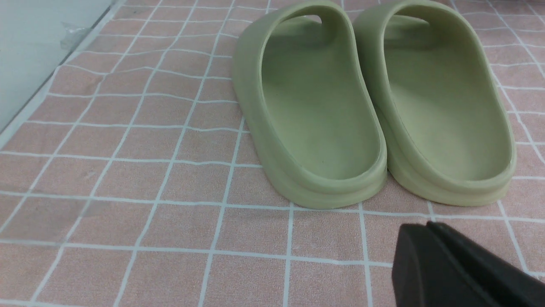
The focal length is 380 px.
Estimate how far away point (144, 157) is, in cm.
31.0
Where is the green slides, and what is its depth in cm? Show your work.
Position in the image: (324, 107)
Edges: (247, 125), (367, 91)
Apparent span = √((367 - 247)² + (125 - 91)²) = 125 px
True span ≈ 9.7 cm
Distance = focal length · true span / apparent span = 380 · 9.7 / 125 = 29.5 cm
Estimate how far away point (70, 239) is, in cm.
25.7
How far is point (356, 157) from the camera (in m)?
0.275
